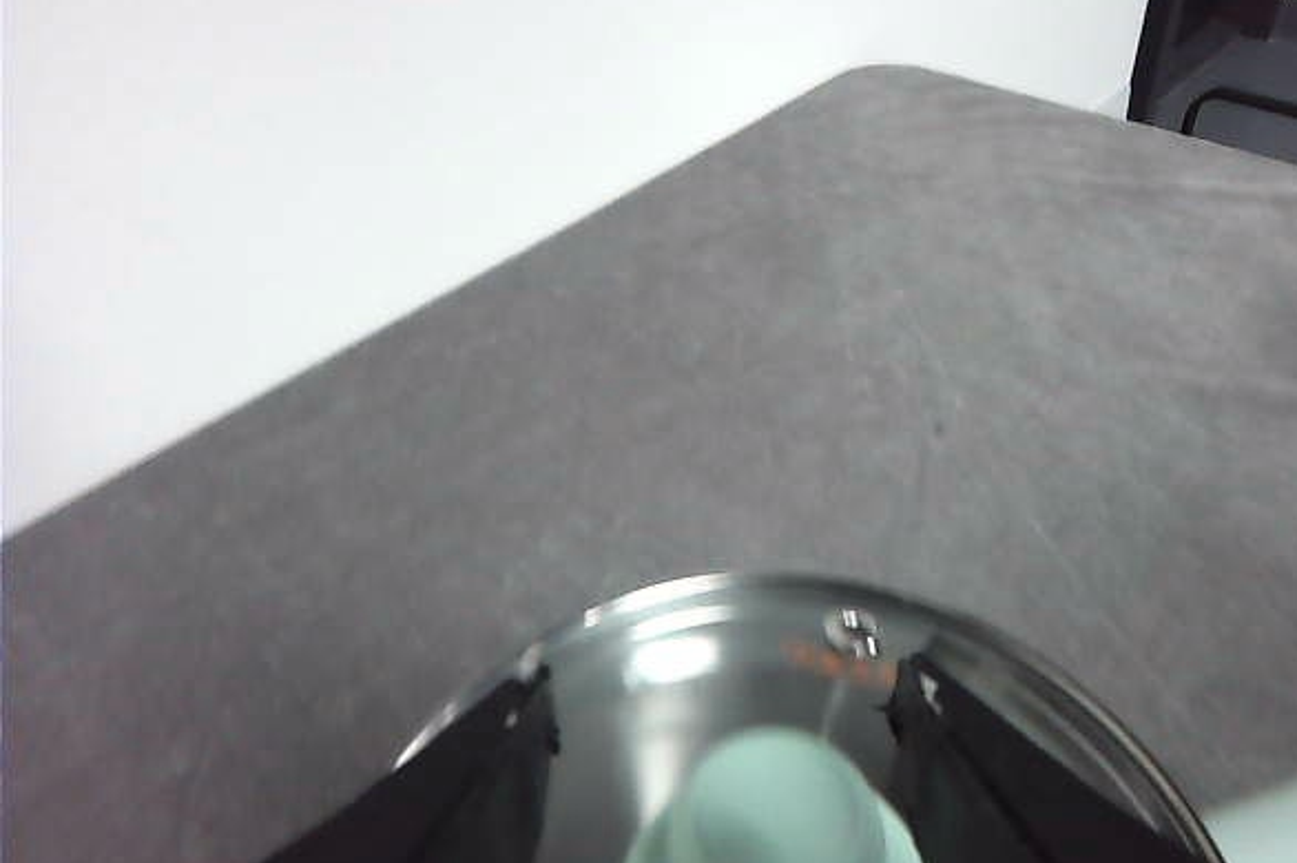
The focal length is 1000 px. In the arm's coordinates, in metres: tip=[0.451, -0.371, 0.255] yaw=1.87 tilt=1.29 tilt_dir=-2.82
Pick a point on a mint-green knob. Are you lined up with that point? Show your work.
Mint-green knob: pixel (780, 857)
Spot straight below the gripper: (749, 825)
Gap right in the picture ≈ 0.004 m
Gap up in the picture ≈ -0.004 m
Picture right, in the arm's axes = (cos(yaw), sin(yaw)) = (cos(1.87), sin(1.87)) = (-0.295, 0.956)
Picture up, in the arm's axes = (-sin(yaw), cos(yaw)) = (-0.956, -0.295)
Move = gap right * picture right + gap up * picture up = 0.004 * (-0.295, 0.956) + (-0.004) * (-0.956, -0.295) = (0.003, 0.005) m
Goal = tip + move = (0.451, -0.371) + (0.003, 0.005) = (0.454, -0.366) m
Distance to move = sqrt(0.003^2 + 0.005^2) = 0.006 m
Lined up (within 0.02 m)? 0.006 < 0.02, so yes
